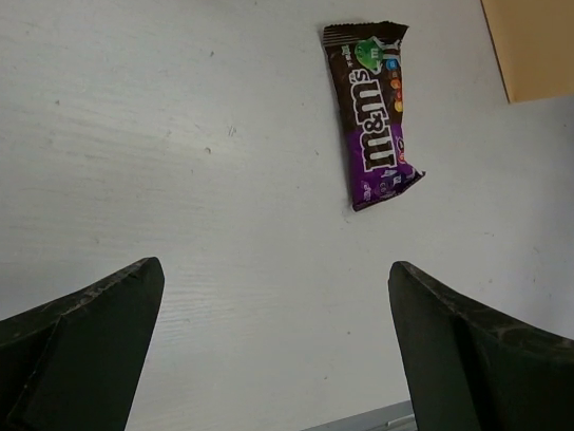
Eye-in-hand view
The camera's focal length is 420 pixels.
Prompt: Quick one: depth of pixel (154, 203)? Round it. Answer in a sentence.
Response: I'd say 9 inches.

Prompt: Camera-to-pixel (36, 75) range? Round it. Tell me briefly.
Response: About 8 inches from the camera.

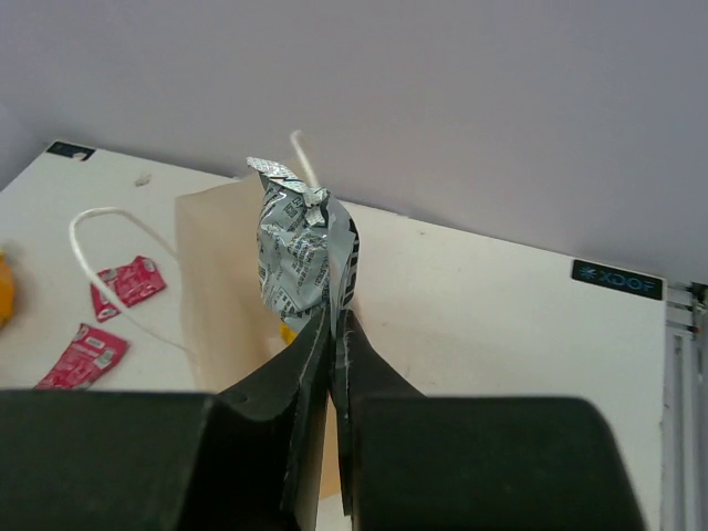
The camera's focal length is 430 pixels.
Prompt: Quick one: depth of pixel (271, 280)? Round it. Answer in a sentence.
Response: I'd say 7 inches.

Prompt: Camera-to-pixel (669, 373) range? Round it. Tell me briefly.
Response: About 20 inches from the camera.

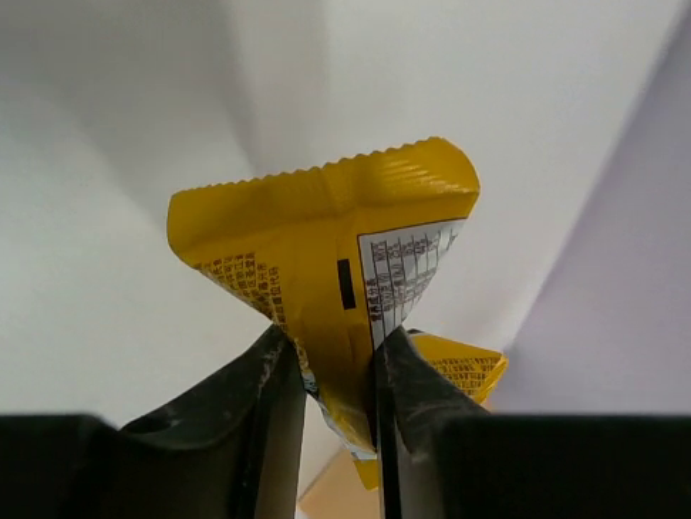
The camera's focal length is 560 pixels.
Prompt: Quick one: depth of pixel (401, 125)? Round it. Answer in a sentence.
Response: I'd say 9 inches.

Prompt: Camera-to-pixel (495, 356) range? Round it. Tell me briefly.
Response: About 7 inches from the camera.

